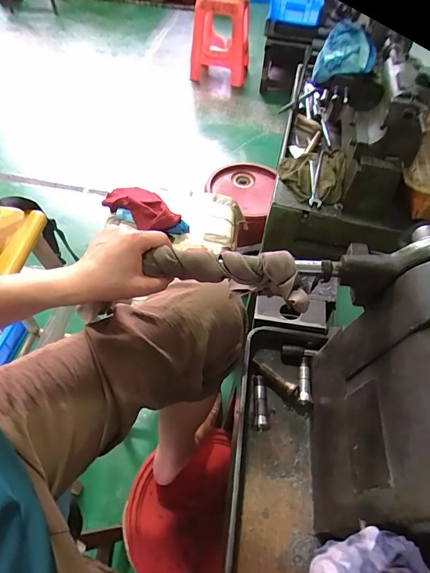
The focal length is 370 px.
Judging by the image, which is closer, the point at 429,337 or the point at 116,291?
the point at 429,337

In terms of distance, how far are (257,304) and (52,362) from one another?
316mm

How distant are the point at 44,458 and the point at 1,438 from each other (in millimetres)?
52

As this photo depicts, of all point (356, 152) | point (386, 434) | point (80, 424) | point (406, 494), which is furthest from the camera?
point (356, 152)

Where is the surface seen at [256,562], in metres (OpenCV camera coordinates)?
(0.048, 0.318, 0.428)

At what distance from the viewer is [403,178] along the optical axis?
0.67 metres

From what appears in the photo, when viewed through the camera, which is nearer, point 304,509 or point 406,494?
point 406,494

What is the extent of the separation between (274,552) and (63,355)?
1.092ft

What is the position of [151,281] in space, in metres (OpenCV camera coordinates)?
(-0.067, -0.005, 0.393)

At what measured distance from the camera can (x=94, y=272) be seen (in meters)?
0.37

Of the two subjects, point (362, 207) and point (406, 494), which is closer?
point (406, 494)

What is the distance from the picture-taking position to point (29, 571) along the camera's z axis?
0.26m

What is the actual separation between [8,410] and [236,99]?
2.43m

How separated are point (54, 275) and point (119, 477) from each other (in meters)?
0.90

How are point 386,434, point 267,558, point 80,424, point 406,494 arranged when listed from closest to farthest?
point 406,494
point 386,434
point 80,424
point 267,558

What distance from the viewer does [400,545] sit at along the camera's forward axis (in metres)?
0.27

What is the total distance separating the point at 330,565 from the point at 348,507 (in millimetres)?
128

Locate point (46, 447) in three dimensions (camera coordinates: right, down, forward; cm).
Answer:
(-16.8, 16.1, 37.2)

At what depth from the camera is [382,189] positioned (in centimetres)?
70.2

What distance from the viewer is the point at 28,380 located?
38.6cm

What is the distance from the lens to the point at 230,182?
137.7cm

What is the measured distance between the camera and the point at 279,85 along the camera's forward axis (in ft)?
6.89

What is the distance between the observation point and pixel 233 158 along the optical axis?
7.500 ft
